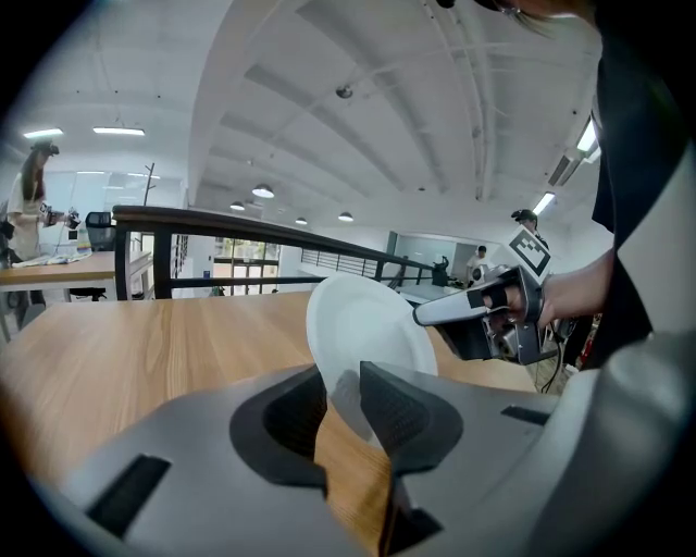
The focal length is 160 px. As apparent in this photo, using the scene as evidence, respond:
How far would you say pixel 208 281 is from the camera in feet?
1.703

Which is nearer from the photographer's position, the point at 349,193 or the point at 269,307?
the point at 269,307

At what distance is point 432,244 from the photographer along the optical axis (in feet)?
20.516

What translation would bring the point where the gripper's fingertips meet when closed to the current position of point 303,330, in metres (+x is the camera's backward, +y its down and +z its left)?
(-0.265, 0.064, 0.107)

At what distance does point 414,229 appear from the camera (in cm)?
553.7

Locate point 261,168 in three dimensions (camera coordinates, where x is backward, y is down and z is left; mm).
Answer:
(-4341, -3595, 2686)

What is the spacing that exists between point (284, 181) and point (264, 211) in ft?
6.266

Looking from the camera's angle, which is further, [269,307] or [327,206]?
[327,206]

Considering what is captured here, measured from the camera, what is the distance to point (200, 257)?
5.671m

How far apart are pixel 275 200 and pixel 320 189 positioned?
7.076 ft

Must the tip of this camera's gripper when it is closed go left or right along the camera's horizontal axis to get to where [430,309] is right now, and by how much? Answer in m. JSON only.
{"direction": "right", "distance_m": 0.087}

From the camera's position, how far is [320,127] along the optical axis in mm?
2898

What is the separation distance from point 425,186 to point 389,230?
6.772 feet

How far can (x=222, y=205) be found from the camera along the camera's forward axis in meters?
5.546

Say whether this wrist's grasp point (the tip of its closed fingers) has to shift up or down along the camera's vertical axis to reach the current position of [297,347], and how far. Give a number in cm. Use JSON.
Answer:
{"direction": "down", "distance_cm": 7.6}

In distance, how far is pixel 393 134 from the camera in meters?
2.846

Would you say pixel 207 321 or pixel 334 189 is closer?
pixel 207 321

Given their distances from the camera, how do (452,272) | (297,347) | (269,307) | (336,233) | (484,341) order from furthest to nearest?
(336,233) → (452,272) → (269,307) → (297,347) → (484,341)

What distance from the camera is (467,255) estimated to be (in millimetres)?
5527

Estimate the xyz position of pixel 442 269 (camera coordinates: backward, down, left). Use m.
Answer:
(-2.645, -0.195, -1.683)

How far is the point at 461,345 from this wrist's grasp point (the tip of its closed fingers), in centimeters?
15.2

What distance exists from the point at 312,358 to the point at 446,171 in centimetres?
536.7

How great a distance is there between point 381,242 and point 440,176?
318.3 cm

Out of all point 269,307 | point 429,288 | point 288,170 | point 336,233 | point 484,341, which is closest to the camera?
point 484,341

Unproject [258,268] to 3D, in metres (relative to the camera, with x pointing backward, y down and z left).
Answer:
(-8.006, -0.639, 4.552)

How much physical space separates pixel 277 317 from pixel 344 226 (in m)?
7.264

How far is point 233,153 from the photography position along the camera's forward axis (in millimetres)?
3566
